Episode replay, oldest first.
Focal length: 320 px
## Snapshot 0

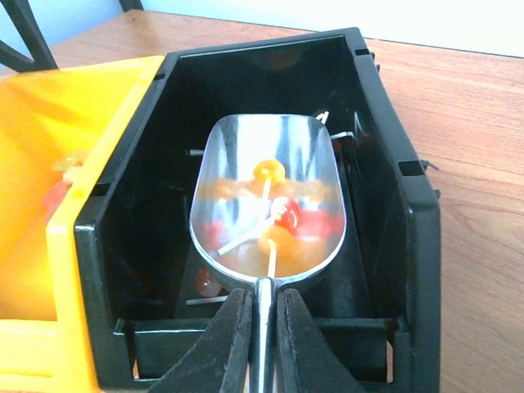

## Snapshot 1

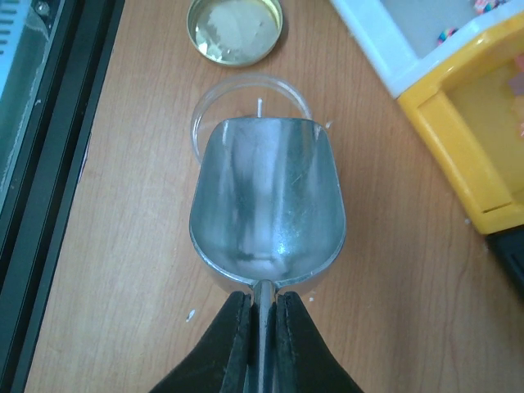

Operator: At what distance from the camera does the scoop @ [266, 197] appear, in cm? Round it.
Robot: Roughly 13 cm.
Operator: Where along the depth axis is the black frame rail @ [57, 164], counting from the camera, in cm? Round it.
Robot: Roughly 28 cm.
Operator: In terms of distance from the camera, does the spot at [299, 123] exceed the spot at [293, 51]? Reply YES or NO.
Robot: NO.
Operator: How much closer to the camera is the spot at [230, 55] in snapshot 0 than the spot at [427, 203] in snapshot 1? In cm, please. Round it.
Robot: 7 cm.
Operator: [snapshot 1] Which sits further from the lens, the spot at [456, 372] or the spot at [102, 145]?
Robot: The spot at [102, 145].
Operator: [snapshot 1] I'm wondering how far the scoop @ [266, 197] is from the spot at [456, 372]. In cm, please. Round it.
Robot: Roughly 22 cm.
